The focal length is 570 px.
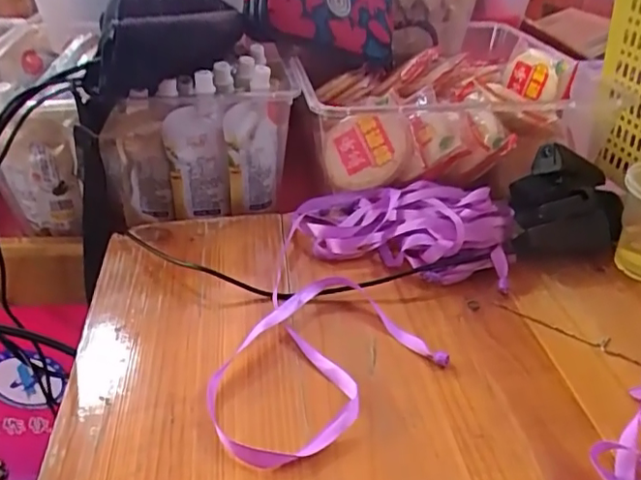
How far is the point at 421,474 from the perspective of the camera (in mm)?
300

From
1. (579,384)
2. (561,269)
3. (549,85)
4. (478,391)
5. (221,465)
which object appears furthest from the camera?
(549,85)

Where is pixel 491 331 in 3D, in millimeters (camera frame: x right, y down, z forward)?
(119, 64, 394)

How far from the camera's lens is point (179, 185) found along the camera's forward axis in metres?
0.54

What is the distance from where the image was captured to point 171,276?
0.43 metres

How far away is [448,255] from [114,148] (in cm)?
31.5

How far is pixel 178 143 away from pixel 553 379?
37.6 cm

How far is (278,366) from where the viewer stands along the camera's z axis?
0.36m

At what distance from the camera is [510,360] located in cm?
37.1

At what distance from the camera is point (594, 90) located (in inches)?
23.21

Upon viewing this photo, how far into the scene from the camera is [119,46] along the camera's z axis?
0.48 meters

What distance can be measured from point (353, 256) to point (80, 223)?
26.8cm

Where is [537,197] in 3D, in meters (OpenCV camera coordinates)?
(0.186, -0.036, 0.485)

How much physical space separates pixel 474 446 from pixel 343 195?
0.27 m

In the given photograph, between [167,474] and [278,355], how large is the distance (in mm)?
101

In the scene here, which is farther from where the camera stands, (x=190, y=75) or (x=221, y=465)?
(x=190, y=75)

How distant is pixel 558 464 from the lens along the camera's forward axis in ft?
0.98

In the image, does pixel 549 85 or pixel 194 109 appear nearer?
pixel 194 109

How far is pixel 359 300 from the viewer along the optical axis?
1.364ft

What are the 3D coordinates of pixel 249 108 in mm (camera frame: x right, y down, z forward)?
(-64, -118, 507)

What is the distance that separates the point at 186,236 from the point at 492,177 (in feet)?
1.00

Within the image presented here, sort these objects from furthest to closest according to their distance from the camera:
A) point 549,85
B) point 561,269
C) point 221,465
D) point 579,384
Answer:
point 549,85, point 561,269, point 579,384, point 221,465

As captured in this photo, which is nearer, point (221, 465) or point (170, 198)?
point (221, 465)
